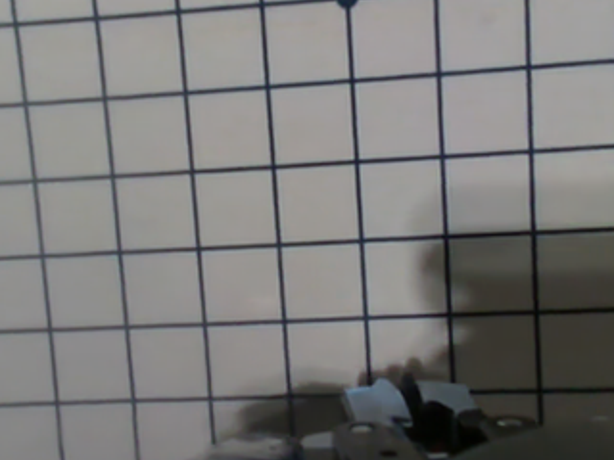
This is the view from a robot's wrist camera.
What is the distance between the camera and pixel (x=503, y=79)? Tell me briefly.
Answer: 24.0 centimetres or so.
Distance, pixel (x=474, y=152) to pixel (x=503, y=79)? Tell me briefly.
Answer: Close to 2.1 centimetres.
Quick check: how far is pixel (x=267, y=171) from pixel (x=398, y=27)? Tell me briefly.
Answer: Around 5.4 centimetres, point to point.
